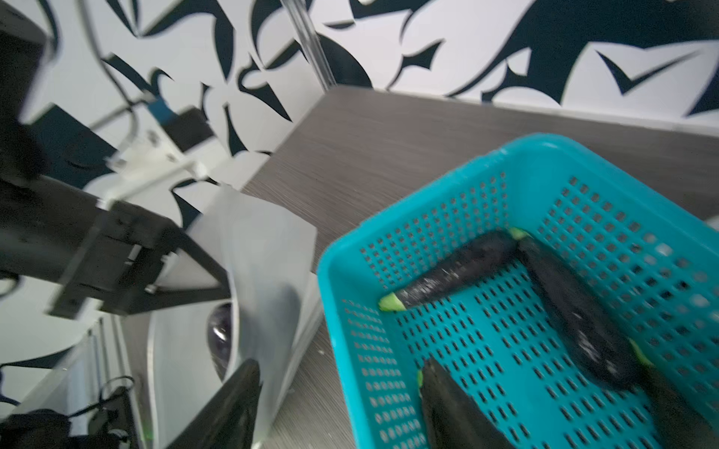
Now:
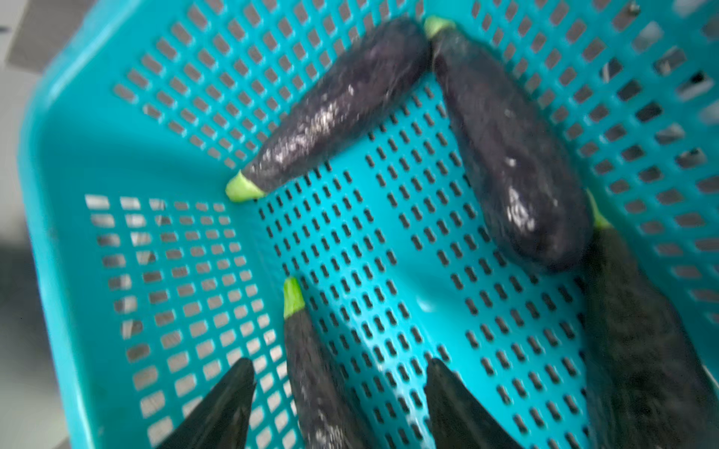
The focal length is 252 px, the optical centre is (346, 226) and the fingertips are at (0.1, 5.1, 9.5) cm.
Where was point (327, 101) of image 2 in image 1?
[460, 265]
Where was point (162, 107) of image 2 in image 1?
[372, 257]
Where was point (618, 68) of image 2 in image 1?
[636, 271]
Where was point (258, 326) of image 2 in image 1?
[404, 400]
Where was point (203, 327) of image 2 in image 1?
[376, 387]
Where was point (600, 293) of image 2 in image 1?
[659, 410]
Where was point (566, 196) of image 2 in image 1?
[616, 341]
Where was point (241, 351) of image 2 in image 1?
[395, 412]
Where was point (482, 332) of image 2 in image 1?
[578, 437]
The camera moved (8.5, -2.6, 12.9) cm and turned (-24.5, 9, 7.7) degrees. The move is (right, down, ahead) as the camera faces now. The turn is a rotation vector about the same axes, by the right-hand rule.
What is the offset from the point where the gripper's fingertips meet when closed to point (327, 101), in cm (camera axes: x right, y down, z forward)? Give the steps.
Match in image 1: (460, 265)
Lens distortion: small
Corrected for the turn = (460, 265) rotated by (24.5, -9, -7.7) degrees = (415, 143)
Parallax in x = 415 - 327 = 88 px
Pixels from centre = 415 - 346 = 69 px
Depth = (focal length * move right - pixels from centre * move ahead) / parallax = (252 * 8.5 - 69 * 12.9) / 88 = (2142 - 890.1) / 88 = 1251.9 / 88 = 14.2 cm
Right of the camera ~ -1.1 cm
Down from the camera ~ -6.6 cm
Offset = (right, down, depth) - fingertips = (-1.1, -6.6, 14.2) - (0.1, 5.1, 9.5) = (-1.2, -11.7, 4.7) cm
Between the fingers? no
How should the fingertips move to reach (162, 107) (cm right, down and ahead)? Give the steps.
Match in image 1: (372, 257)
Lens distortion: small
Corrected for the turn = (372, 257) rotated by (24.5, -9, -7.7) degrees = (329, 146)
Parallax in x = 329 - 162 = 167 px
Pixels from centre = 329 - 346 = -17 px
Depth = (focal length * move right - pixels from centre * move ahead) / parallax = (252 * 8.5 - (-17) * 12.9) / 167 = (2142 - (-219.3)) / 167 = 2361.3 / 167 = 14.1 cm
Right of the camera ~ -10.3 cm
Down from the camera ~ -6.2 cm
Offset = (right, down, depth) - fingertips = (-10.3, -6.2, 14.1) - (0.1, 5.1, 9.5) = (-10.4, -11.3, 4.6) cm
Between the fingers? no
